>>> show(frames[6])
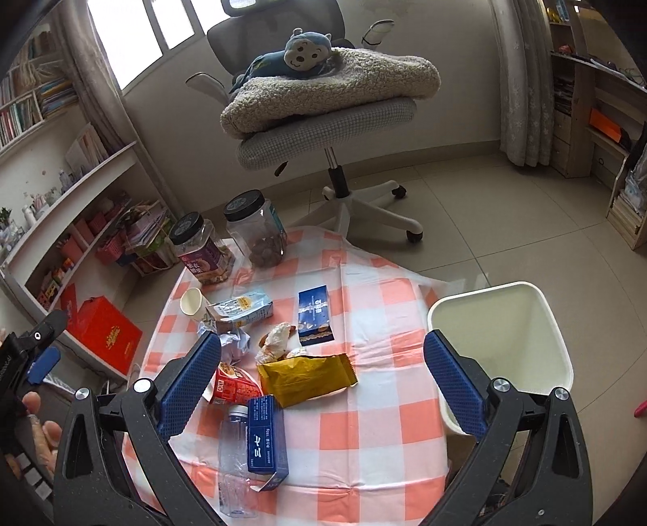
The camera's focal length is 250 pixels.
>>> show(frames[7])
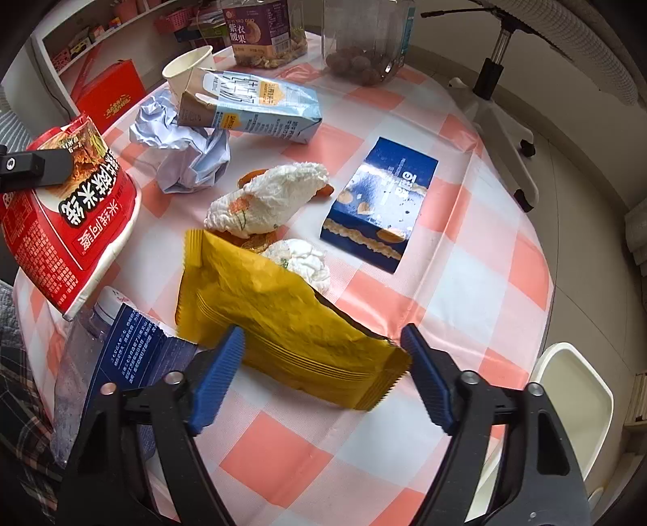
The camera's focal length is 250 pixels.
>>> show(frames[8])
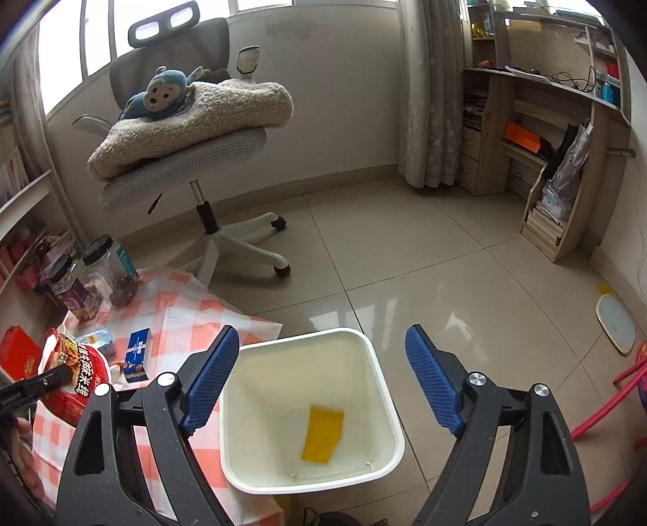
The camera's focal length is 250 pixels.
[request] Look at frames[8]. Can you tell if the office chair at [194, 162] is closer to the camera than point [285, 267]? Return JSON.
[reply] {"estimate": true}
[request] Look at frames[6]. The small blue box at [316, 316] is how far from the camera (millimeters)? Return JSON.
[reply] {"estimate_mm": 417}
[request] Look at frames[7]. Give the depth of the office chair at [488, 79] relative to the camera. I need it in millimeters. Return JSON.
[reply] {"estimate_mm": 382}
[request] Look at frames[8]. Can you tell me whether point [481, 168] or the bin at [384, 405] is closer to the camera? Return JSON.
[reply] {"estimate": "bin at [384, 405]"}
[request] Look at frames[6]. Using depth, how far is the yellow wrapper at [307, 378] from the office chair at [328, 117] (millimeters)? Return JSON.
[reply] {"estimate_mm": 515}
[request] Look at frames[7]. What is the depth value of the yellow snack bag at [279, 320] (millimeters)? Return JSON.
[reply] {"estimate_mm": 109}
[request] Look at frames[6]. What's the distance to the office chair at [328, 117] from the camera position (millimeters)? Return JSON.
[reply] {"estimate_mm": 490}
